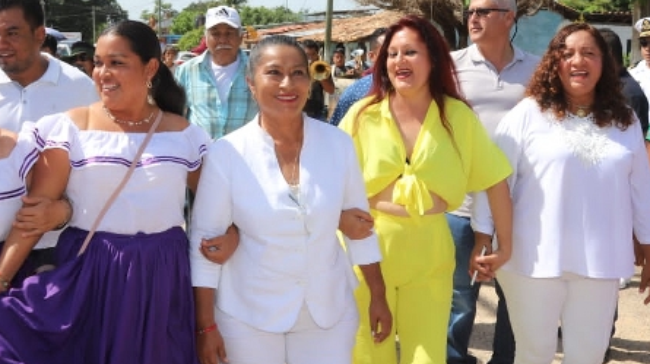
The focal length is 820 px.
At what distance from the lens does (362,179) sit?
3138mm

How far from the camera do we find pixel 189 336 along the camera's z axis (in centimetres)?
294

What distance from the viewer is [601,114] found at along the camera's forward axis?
11.6ft

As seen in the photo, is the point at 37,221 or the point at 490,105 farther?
the point at 490,105

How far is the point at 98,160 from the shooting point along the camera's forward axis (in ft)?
9.18

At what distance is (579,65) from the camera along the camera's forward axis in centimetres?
346

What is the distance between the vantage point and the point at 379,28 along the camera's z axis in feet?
99.1

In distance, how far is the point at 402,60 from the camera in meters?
3.40

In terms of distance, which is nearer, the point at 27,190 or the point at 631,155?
the point at 27,190

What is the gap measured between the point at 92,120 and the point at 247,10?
63.3 meters

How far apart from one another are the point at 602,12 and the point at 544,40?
15.6m

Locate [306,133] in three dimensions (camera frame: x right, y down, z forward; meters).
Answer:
(-0.07, -0.18, 3.07)

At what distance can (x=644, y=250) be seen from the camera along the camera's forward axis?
3.74 meters

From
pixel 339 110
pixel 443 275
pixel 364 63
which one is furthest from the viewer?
pixel 364 63

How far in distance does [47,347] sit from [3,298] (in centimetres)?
22

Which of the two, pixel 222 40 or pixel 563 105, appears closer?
pixel 563 105

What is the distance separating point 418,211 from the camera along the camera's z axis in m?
3.29

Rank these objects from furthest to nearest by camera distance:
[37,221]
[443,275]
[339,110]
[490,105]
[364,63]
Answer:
[364,63]
[339,110]
[490,105]
[443,275]
[37,221]

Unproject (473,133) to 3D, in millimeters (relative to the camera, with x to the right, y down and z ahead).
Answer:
(618, -202, 3453)

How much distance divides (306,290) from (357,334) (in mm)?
488

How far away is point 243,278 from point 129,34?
0.96 metres

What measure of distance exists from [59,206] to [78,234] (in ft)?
0.46

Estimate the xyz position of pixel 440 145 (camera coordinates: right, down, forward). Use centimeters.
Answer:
(47, -15, 339)
